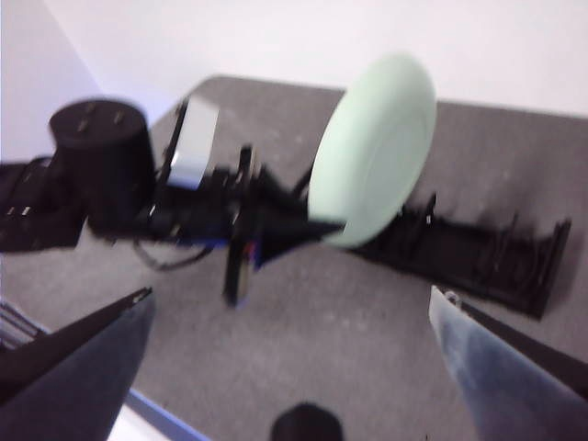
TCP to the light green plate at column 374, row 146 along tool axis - 10.5 in
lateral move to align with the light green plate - right: 2.7 in
